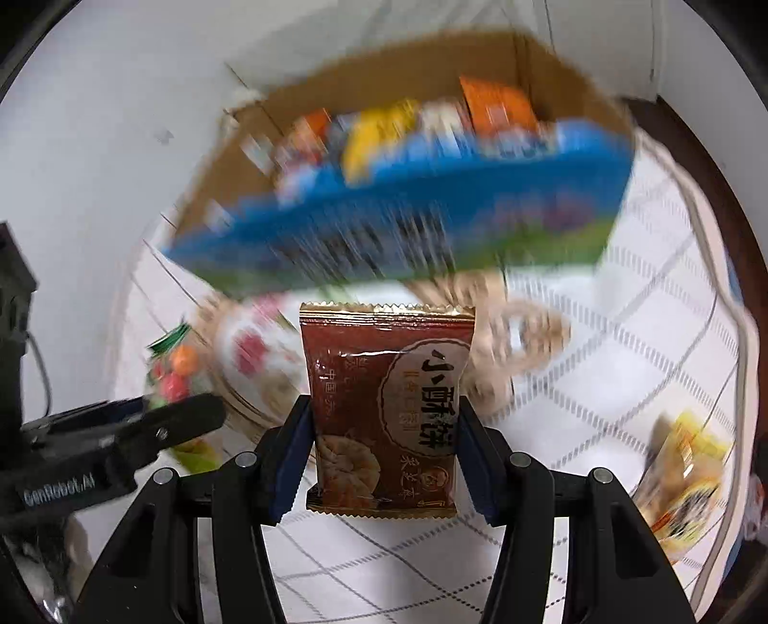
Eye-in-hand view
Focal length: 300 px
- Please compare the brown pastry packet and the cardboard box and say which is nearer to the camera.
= brown pastry packet
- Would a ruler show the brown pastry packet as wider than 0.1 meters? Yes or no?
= no
